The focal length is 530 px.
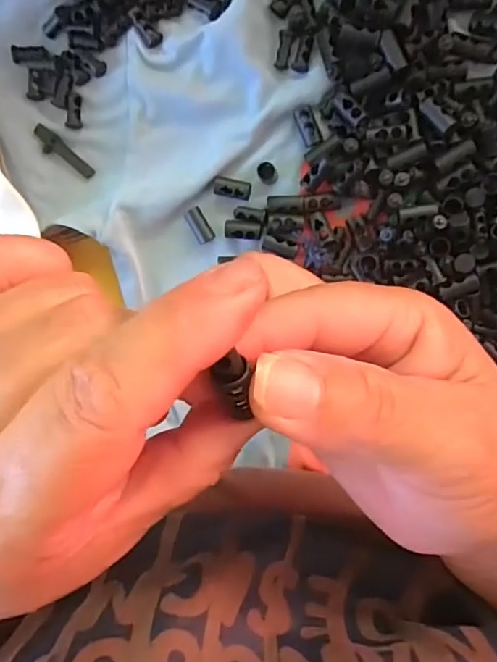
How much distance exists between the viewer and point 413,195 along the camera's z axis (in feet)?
0.854

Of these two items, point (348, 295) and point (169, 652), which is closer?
point (348, 295)

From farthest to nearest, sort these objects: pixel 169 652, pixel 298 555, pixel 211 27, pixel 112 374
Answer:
1. pixel 211 27
2. pixel 298 555
3. pixel 169 652
4. pixel 112 374

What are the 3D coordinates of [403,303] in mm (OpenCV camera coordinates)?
(43, -8, 148)

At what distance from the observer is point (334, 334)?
0.139m

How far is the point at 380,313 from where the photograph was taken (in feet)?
0.470

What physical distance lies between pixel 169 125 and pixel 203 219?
0.162 feet

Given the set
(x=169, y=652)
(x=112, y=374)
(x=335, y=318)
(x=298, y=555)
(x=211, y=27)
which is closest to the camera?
(x=112, y=374)

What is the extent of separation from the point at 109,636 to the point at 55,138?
227 mm

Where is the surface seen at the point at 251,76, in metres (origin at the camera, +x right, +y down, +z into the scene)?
(0.001, -0.122, 0.255)

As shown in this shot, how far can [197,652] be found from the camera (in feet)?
0.579

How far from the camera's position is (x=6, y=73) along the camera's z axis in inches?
10.50

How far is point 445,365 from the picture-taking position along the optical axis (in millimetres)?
148

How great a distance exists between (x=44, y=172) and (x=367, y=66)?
0.167 metres

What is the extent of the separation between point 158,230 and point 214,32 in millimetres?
96

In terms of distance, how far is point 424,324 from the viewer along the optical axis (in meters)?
0.148

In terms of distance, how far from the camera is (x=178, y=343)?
0.102 m

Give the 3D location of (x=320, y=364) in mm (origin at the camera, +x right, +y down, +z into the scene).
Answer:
(17, 8, 127)

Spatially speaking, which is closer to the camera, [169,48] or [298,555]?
[298,555]

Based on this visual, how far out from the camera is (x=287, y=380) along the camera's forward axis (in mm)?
122

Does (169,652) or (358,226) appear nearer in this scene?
(169,652)

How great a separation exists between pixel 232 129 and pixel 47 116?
0.315ft

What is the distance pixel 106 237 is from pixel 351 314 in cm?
16.6
